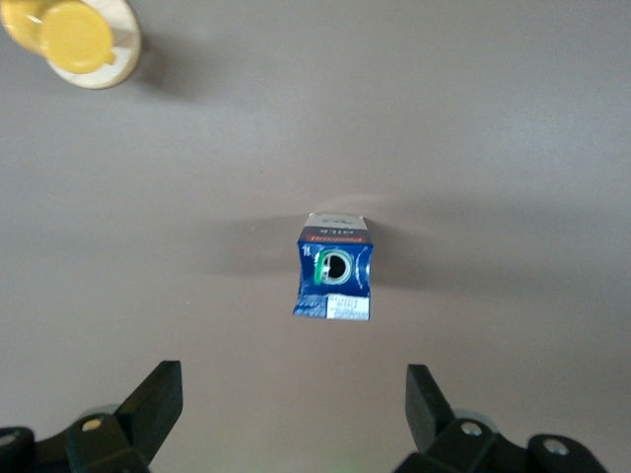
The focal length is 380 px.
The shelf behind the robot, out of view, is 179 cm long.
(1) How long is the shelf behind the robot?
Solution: The shelf behind the robot is 179 cm long.
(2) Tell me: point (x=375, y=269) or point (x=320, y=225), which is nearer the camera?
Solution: Point (x=320, y=225)
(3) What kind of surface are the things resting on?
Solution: They are resting on a plain, smooth grey surface.
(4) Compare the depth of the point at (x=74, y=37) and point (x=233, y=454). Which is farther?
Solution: Point (x=233, y=454)
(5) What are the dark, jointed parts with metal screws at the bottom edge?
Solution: The gripper's fingers
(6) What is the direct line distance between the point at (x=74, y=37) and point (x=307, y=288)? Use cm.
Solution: 33.2 centimeters
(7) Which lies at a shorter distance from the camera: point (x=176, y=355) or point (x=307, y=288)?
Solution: Point (x=307, y=288)
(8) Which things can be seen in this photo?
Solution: There is a small blue box, a yellow and whitish object in a corner, and two black gripper fingers.
